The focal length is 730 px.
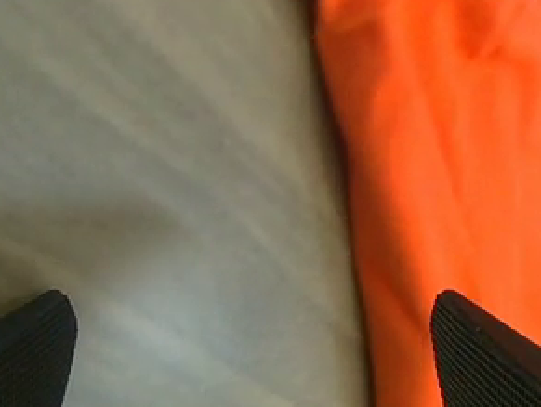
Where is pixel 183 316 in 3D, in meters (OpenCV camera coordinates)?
(-0.021, 0.027, 0.172)

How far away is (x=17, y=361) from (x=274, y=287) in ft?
0.267

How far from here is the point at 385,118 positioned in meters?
0.184

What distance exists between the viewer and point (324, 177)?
202mm

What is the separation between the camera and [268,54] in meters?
0.185

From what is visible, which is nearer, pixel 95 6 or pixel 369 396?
pixel 95 6

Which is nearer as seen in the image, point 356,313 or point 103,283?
point 103,283

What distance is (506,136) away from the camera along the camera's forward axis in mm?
241

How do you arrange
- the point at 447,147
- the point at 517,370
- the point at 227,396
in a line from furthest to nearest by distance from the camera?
1. the point at 447,147
2. the point at 227,396
3. the point at 517,370

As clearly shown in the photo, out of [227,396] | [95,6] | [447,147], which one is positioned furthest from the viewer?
[447,147]

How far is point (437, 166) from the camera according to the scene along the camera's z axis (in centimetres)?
19.9

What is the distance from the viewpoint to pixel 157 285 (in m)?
0.166

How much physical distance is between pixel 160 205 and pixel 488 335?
0.079m

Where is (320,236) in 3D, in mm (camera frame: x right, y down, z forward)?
(14, 9, 203)

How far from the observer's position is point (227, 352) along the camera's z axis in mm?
183

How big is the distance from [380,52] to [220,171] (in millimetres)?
49

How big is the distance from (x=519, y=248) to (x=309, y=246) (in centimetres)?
9.7

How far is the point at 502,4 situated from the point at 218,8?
3.42 inches

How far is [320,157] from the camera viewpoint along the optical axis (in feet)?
0.658

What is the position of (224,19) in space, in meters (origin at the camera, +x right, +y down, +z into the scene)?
(-0.011, -0.044, 0.174)

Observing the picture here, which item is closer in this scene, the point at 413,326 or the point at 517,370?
the point at 517,370

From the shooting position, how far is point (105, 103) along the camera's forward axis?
15.4 centimetres

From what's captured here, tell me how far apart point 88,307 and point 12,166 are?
0.034m
